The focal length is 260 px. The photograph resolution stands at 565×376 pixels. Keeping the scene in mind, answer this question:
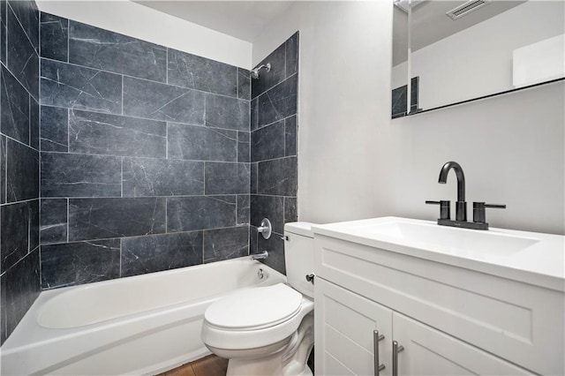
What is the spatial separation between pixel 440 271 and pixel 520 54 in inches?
33.1

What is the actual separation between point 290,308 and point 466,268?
903 mm

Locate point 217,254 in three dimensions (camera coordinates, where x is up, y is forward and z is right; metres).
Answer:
(-0.60, 2.30, -0.58)

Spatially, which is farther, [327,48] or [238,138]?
[238,138]

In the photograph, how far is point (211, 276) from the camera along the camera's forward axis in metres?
2.19

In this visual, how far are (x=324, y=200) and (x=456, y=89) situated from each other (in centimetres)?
92

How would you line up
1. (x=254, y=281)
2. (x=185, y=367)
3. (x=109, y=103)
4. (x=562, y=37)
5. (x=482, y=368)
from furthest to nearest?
(x=254, y=281)
(x=109, y=103)
(x=185, y=367)
(x=562, y=37)
(x=482, y=368)

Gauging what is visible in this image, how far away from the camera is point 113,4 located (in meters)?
1.88

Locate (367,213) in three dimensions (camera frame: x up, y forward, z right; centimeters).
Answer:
(-14, 141, 47)

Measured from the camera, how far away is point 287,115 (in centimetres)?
198

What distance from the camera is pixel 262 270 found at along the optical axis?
6.93ft

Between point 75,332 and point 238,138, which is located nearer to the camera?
point 75,332

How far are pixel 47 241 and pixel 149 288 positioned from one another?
0.72m

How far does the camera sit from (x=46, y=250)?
168 centimetres

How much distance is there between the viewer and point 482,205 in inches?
35.3

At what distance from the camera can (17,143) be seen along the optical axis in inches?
50.5

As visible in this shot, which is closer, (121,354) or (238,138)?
(121,354)

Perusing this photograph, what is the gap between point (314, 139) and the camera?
1777 millimetres

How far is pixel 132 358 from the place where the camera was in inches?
53.9

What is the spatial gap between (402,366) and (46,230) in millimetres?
2127

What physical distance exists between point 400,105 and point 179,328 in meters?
1.70

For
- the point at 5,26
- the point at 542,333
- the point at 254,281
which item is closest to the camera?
the point at 542,333

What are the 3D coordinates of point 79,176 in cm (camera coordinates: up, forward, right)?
(8, 178, -141)
